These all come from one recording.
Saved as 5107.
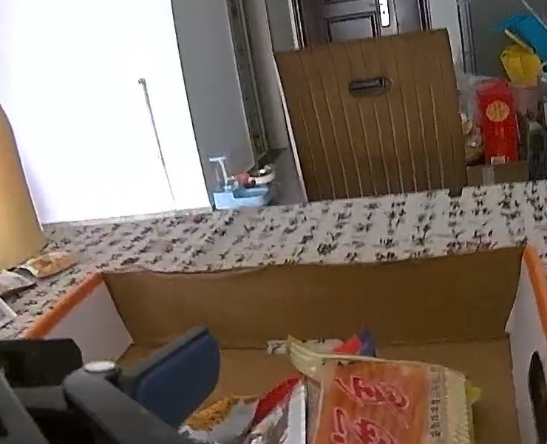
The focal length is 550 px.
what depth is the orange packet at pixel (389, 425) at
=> 20.0cm
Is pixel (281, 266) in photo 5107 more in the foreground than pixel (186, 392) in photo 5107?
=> No
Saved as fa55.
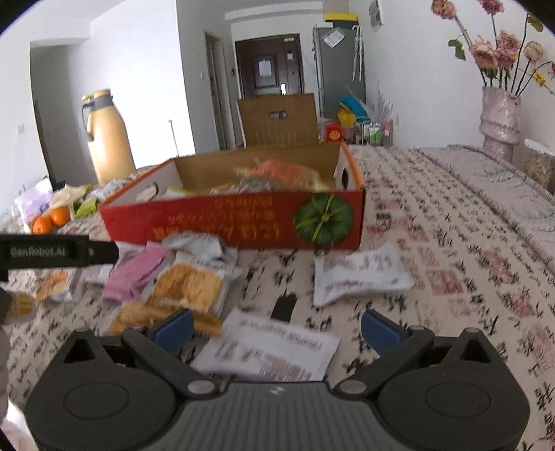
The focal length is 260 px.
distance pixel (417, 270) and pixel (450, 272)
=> 3.9cm
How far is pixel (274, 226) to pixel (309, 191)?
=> 5.1cm
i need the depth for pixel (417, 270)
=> 22.4cm
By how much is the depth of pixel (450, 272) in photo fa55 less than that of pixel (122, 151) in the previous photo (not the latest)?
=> 279.9cm
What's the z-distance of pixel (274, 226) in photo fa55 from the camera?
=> 25.6cm
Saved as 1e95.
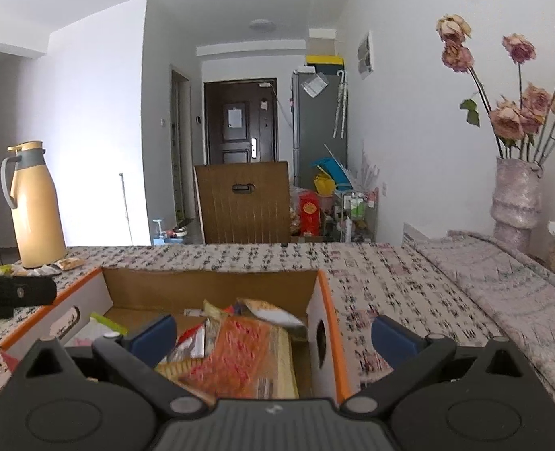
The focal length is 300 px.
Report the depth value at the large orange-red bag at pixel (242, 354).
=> 20.9cm
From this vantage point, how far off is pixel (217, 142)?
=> 462.9cm
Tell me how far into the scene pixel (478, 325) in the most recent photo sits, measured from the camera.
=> 33.1cm
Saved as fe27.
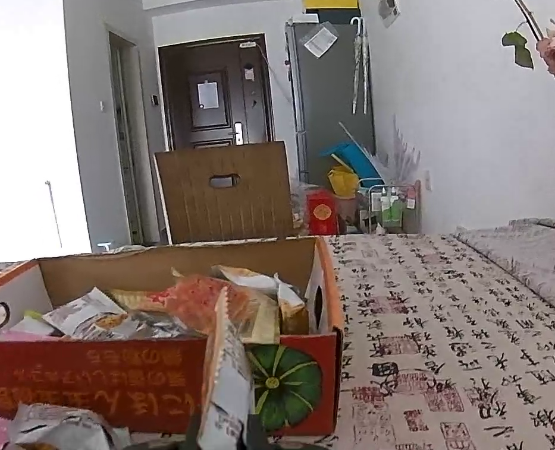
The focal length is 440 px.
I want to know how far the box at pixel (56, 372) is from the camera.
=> 23.6cm
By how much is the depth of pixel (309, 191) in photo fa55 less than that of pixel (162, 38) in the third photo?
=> 246.4cm
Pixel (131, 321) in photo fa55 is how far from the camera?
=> 15.8cm
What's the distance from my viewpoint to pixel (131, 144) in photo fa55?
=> 262.5cm
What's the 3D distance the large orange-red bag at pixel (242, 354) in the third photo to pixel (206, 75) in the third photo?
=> 490.6cm
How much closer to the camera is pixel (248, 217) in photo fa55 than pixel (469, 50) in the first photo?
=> 248.9cm
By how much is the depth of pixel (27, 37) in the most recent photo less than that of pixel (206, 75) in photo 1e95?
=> 178.1cm
